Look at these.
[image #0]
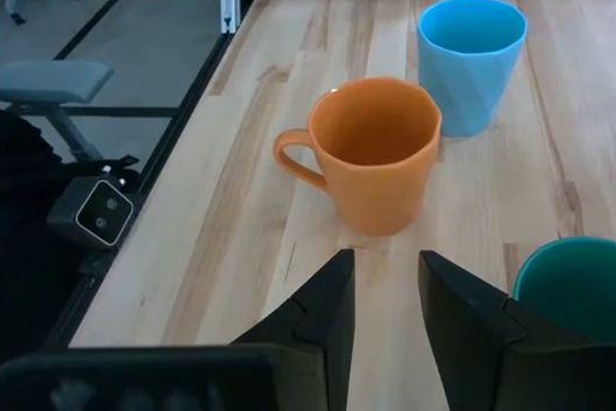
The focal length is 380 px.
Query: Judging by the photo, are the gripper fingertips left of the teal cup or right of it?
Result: left
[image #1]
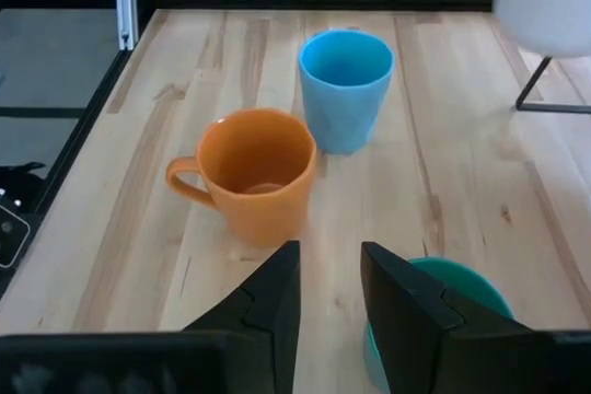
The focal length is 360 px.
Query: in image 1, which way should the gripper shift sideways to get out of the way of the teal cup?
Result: left
